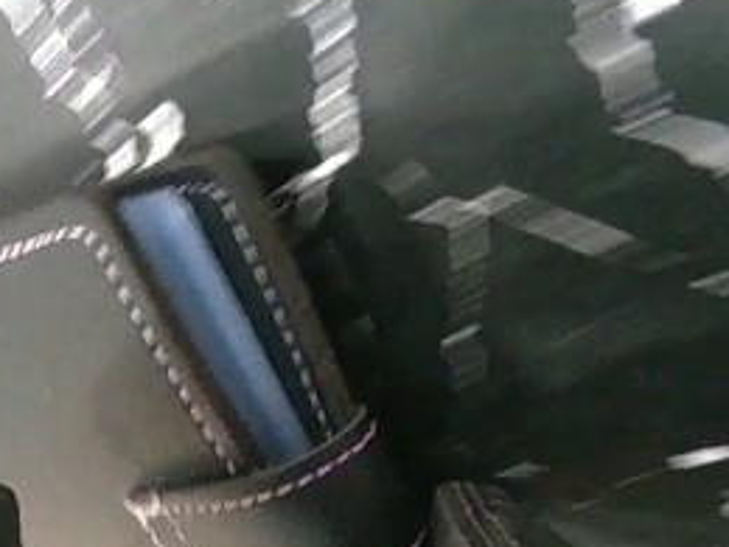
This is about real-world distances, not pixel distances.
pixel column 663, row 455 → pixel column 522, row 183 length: 40 mm
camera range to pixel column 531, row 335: 142 mm
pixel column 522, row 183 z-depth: 133 mm
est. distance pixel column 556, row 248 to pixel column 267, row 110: 40 mm
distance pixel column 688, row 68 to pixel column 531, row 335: 39 mm
